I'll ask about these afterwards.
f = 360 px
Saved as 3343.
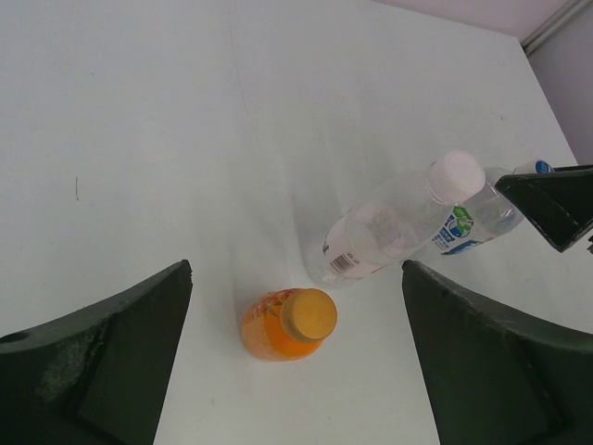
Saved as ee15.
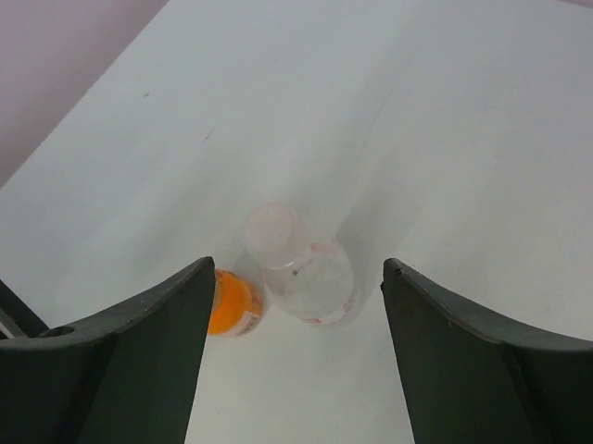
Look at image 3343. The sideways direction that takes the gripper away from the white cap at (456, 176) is left.
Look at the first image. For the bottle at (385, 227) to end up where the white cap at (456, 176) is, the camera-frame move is 3.3 centimetres right, 3.4 centimetres up and 5.4 centimetres back.
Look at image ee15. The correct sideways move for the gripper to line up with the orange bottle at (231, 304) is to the left.
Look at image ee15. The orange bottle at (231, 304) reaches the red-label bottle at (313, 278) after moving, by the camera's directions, 7.0 centimetres right, 3.6 centimetres up and 8.8 centimetres back.
